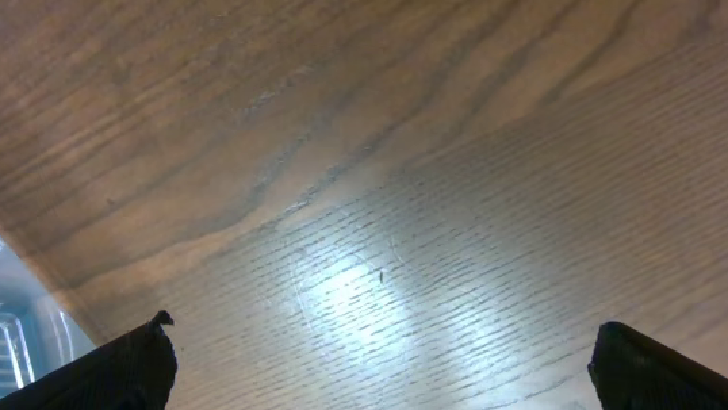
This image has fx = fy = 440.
Prompt: Need the closer of the spot at pixel [222, 133] and the spot at pixel [378, 367] to the camera.
[A] the spot at pixel [222, 133]
[B] the spot at pixel [378, 367]
Response: [A]

Prompt: What's the range from the camera to the spot at pixel [218, 236]?
[A] 4.7 inches
[B] 6.6 inches
[C] 9.3 inches
Response: [C]

Prompt: What depth would a depth sensor at the camera report for the spot at pixel [261, 324]?
[A] 40.8 inches
[B] 5.0 inches
[C] 10.1 inches
[D] 20.3 inches
Response: [C]

